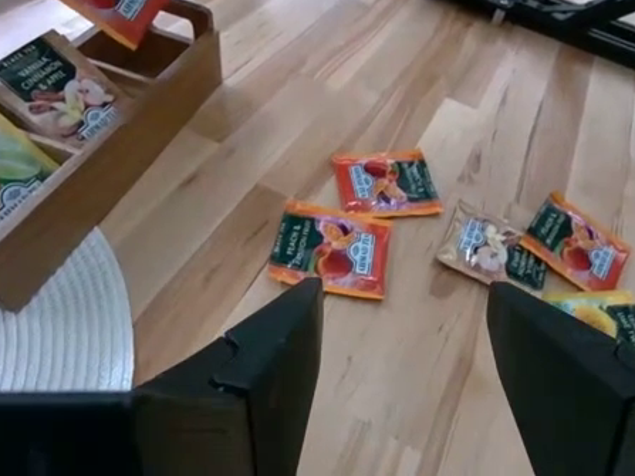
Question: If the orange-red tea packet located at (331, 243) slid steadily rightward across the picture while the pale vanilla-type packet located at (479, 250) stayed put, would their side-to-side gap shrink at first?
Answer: yes

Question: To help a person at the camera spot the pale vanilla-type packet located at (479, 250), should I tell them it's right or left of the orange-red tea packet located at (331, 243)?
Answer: right

